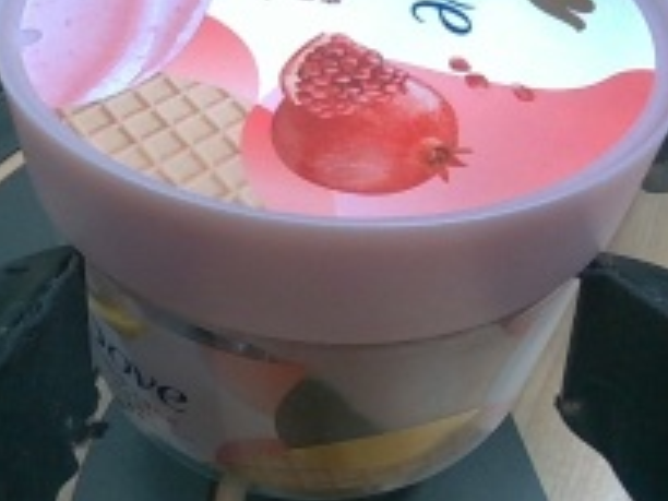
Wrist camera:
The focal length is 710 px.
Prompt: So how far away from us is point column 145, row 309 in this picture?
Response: around 0.084 m

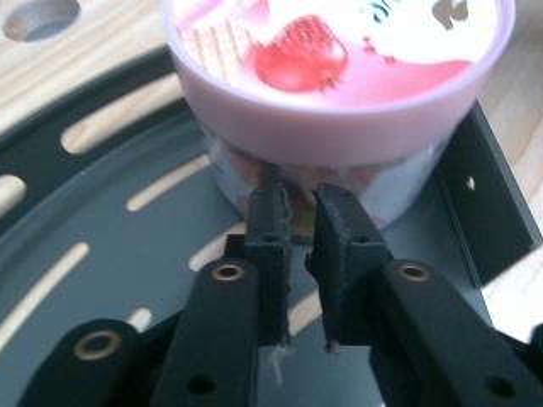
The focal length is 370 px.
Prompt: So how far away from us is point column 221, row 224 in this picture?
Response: around 0.149 m

